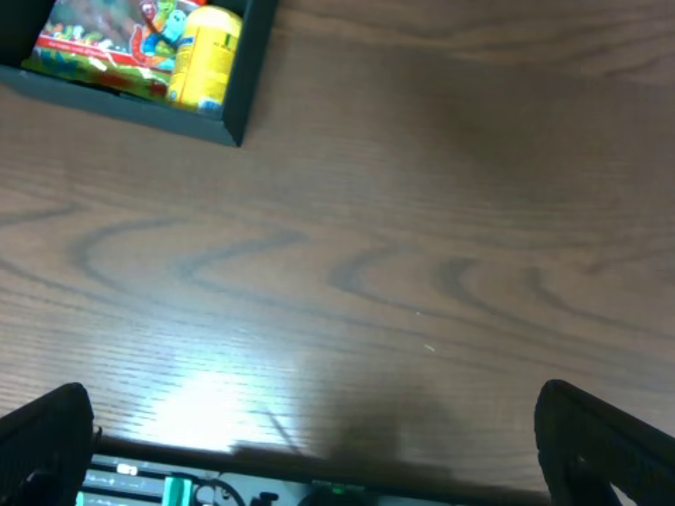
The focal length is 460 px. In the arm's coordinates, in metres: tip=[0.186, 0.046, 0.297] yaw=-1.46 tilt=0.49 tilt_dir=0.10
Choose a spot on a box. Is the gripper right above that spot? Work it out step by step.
Box: pixel (11, 21)
Where the gripper would land: (307, 311)
Error right in the picture ≈ -0.247 m
Error up in the picture ≈ 0.242 m
Picture right, in the arm's axes = (cos(yaw), sin(yaw)) = (cos(-1.46), sin(-1.46)) = (0.111, -0.994)
Picture up, in the arm's axes = (-sin(yaw), cos(yaw)) = (0.994, 0.111)
Move = error right · picture right + error up · picture up = -0.247 · (0.111, -0.994) + 0.242 · (0.994, 0.111) = (0.213, 0.272) m
Goal = tip + move = (0.186, 0.046) + (0.213, 0.272) = (0.399, 0.318) m
Length of the move = √(0.213² + 0.272²) = 0.345 m
Lined up (within 0.02 m)? 0.345 ≥ 0.02, so no
